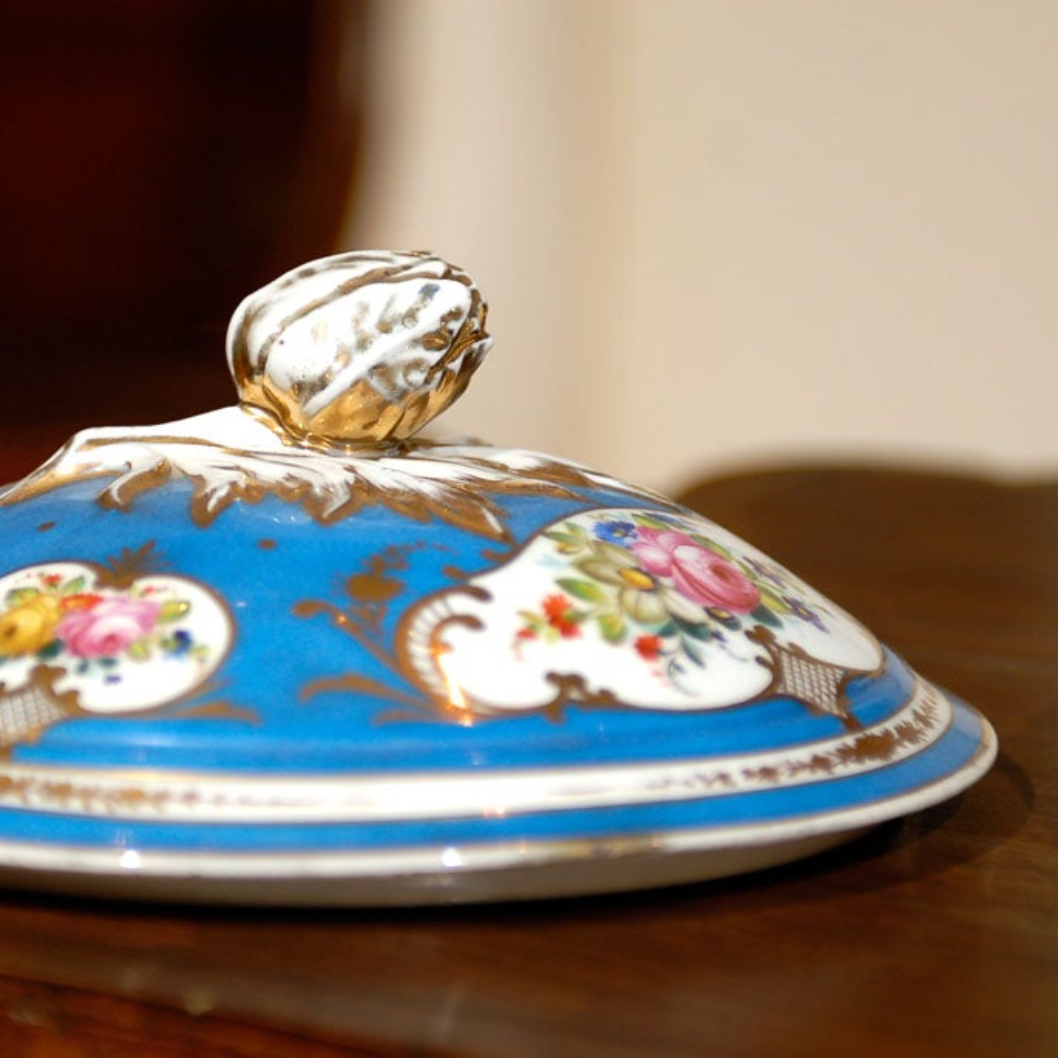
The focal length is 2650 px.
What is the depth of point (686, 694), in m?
0.331
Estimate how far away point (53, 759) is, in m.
0.322
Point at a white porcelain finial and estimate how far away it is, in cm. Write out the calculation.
Position in the image: (359, 348)
Endpoints: (235, 374), (484, 320)
Size in pixels = √((484 − 235)² + (374 − 320)²) = 255 px
Real size ≈ 3.6 cm
Depth = focal length × real size ÷ size in pixels = 2650 × 3.6 ÷ 255 = 37.4 cm
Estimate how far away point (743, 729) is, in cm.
33.0
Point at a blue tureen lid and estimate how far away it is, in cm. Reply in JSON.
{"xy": [325, 660], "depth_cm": 32.8}
